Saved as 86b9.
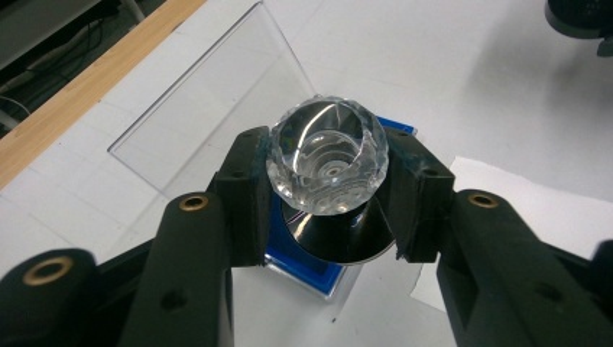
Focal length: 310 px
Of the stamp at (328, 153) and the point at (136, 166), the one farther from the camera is the point at (136, 166).
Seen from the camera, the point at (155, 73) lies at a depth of 335 mm.
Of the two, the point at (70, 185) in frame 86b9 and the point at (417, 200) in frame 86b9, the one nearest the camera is the point at (417, 200) in frame 86b9.
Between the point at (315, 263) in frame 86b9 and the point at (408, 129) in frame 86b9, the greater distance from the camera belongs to the point at (408, 129) in frame 86b9.
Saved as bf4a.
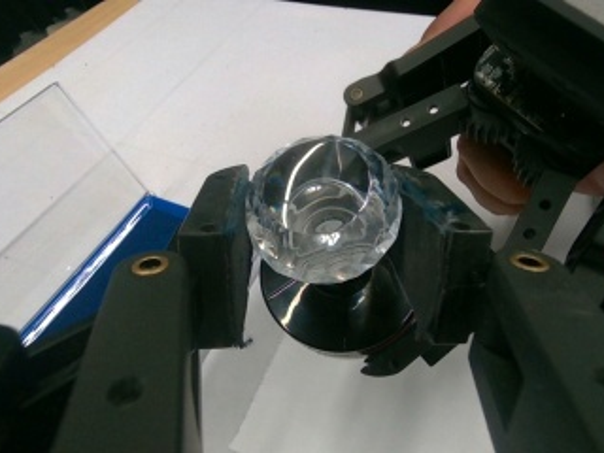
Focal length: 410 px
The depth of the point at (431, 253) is 85 mm.
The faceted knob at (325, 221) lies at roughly 94 mm from the camera.
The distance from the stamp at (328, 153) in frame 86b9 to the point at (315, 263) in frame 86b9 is 109 mm.
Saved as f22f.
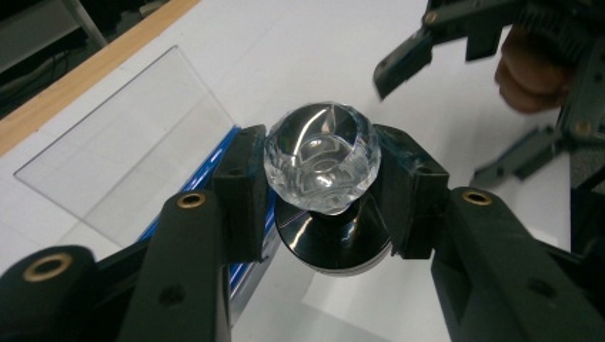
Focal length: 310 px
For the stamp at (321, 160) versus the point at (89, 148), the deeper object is the point at (89, 148).
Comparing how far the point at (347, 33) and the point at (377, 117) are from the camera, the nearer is the point at (377, 117).
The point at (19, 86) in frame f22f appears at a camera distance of 1522 mm.
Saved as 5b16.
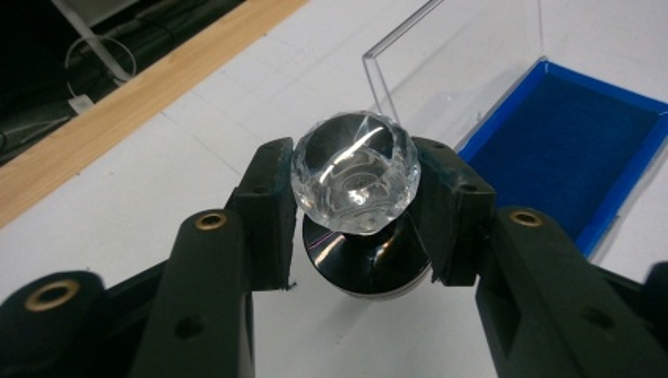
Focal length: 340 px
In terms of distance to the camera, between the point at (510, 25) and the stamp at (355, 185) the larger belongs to the point at (510, 25).
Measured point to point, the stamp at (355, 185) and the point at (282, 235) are 24 mm apart.
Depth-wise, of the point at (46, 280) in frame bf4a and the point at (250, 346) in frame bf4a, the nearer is the point at (250, 346) in frame bf4a.
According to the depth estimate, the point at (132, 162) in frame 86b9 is 169 mm from the camera.
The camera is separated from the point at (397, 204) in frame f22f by 90 mm.
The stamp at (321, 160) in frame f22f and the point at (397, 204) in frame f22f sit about 25 mm from each other.
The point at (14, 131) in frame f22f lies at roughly 363 mm from the camera.
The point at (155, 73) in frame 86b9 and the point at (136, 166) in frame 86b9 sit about 206 mm from each other.
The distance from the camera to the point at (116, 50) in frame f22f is 450 mm.
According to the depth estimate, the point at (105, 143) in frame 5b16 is 302 mm from the camera.
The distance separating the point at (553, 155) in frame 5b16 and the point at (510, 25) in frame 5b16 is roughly 144 mm.
